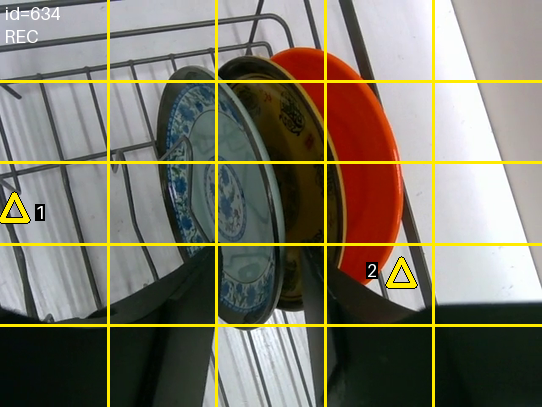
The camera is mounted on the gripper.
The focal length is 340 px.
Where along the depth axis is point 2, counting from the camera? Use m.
0.314 meters
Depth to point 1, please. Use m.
0.237 meters
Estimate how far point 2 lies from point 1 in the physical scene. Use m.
0.321 meters
